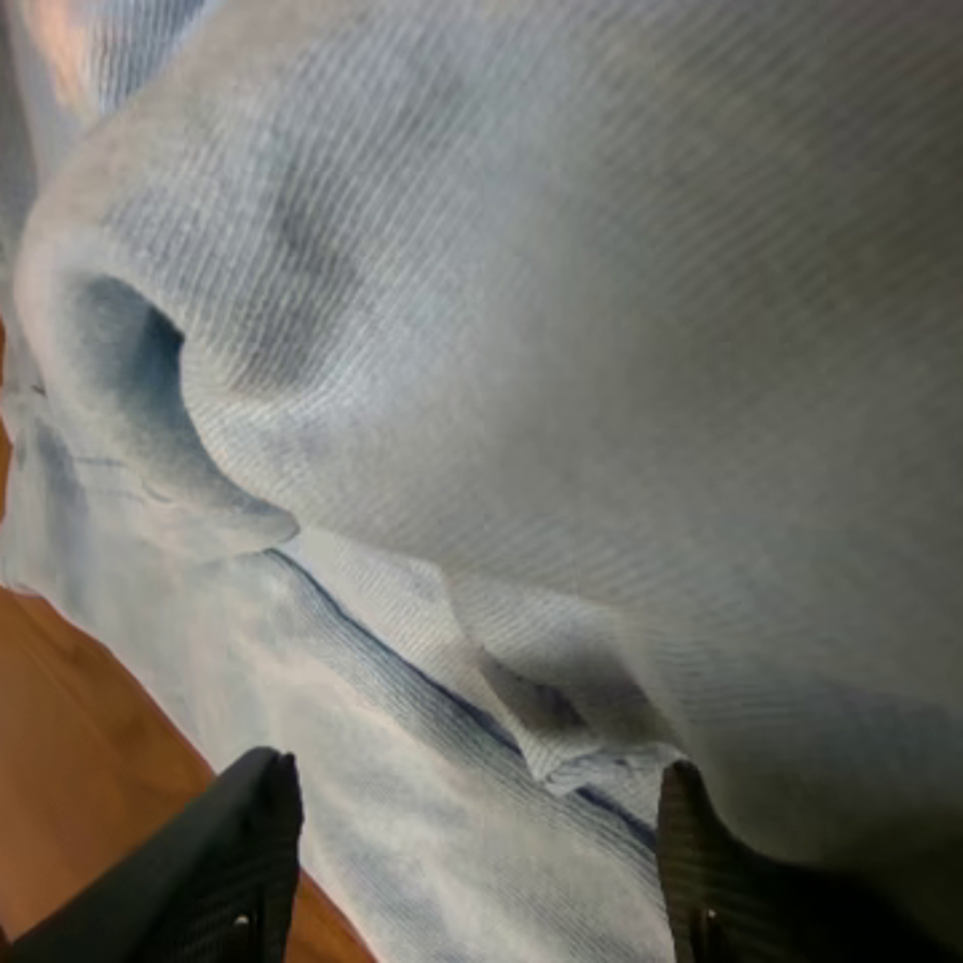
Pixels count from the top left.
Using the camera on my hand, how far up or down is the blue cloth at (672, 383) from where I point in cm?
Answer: up by 5.0 cm
